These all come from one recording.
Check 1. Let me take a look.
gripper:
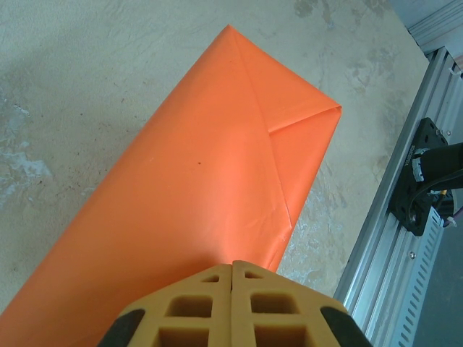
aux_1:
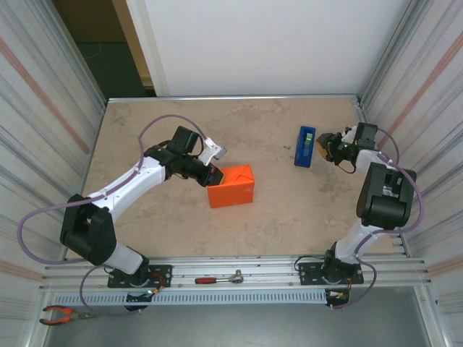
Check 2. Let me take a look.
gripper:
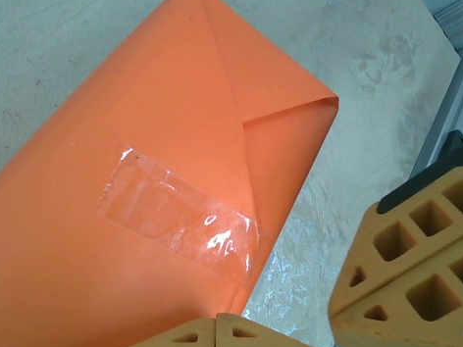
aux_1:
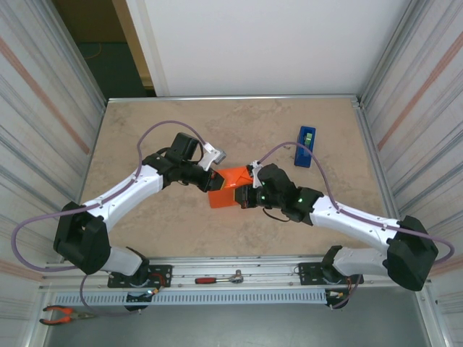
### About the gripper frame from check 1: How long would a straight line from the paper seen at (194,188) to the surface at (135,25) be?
Approximately 23.1 cm

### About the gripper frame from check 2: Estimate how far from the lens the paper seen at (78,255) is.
Approximately 8.0 cm

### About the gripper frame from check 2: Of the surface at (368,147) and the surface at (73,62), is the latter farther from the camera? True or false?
False

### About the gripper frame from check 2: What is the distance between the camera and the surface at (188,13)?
Approximately 10.8 cm

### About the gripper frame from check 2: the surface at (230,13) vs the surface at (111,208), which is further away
The surface at (230,13)

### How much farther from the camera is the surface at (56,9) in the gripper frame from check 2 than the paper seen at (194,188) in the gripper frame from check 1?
15.8 cm

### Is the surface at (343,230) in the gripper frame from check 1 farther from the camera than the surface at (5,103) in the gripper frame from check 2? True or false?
True

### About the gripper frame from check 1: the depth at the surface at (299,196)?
Approximately 11.1 cm

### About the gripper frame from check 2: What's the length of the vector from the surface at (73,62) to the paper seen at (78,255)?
Approximately 20.5 cm

